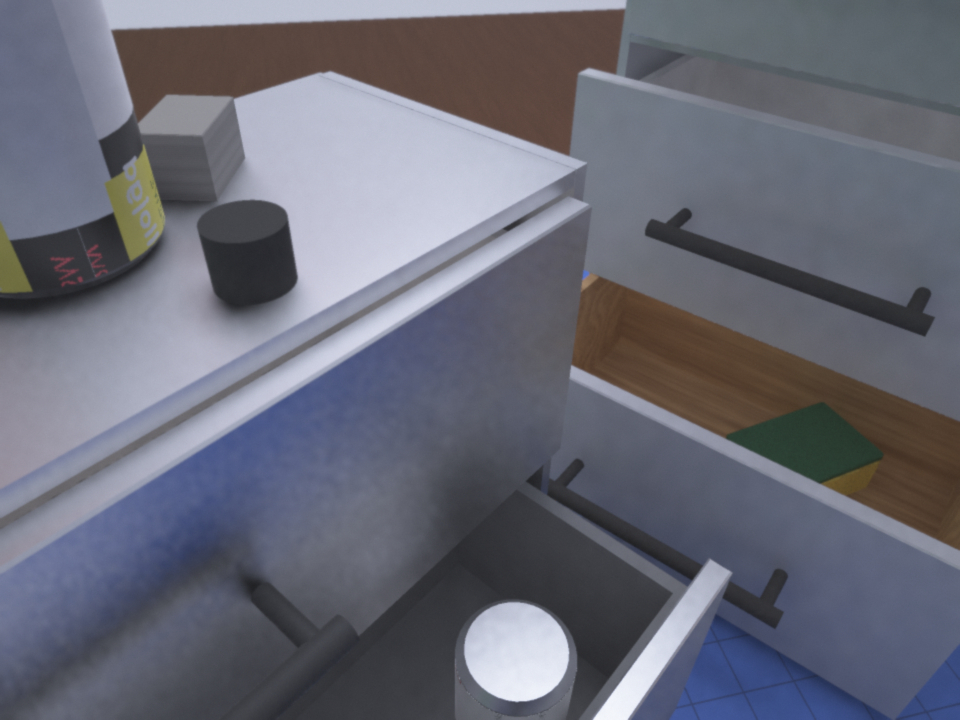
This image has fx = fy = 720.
Seen from the camera, of the cylinder near (248, 251) and the block near (192, 146) the further one is the block.
In the depth comparison of the spot at (590, 642) and the spot at (308, 265), the closer one is the spot at (308, 265).
The range from the camera to the spot at (264, 612) is two hundred twenty-five millimetres.
As far as I can tell, the spot at (400, 445) is two hundred fifty-seven millimetres from the camera.
In this image, the depth of the spot at (637, 379) is roughly six hundred fifty-five millimetres.
Relative to the camera, the spot at (584, 563) is deeper than the spot at (12, 423) by two hundred twenty-two millimetres.
The real-world distance between the spot at (12, 423) and the spot at (590, 642) is approximately three hundred fifty millimetres.
